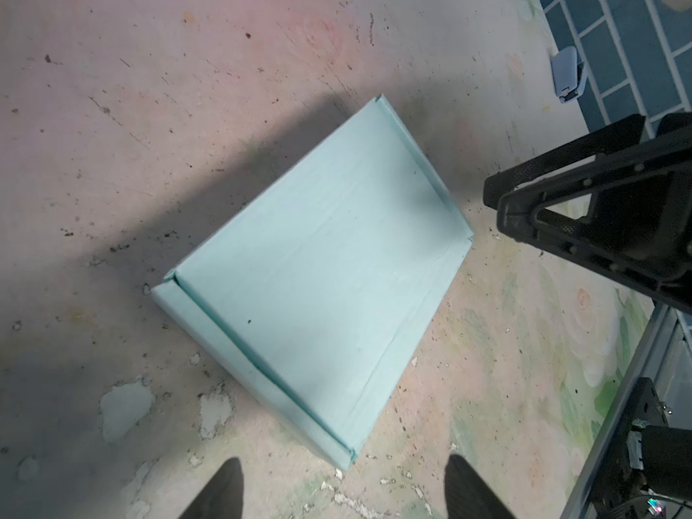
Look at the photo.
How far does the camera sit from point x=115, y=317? 136 mm
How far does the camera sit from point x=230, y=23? 202 mm
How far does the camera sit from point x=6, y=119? 133 mm
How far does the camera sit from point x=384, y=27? 284 mm
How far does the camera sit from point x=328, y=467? 170 mm
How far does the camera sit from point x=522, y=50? 428 mm
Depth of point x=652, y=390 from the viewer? 409 mm
